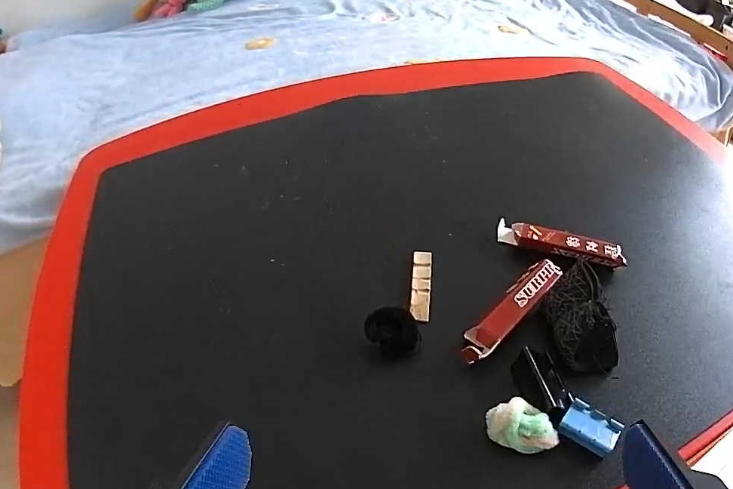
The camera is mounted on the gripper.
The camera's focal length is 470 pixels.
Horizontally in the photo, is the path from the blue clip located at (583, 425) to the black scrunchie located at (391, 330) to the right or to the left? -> left
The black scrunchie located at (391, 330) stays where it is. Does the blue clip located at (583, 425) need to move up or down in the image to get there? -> up
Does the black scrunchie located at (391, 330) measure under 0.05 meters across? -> Yep.
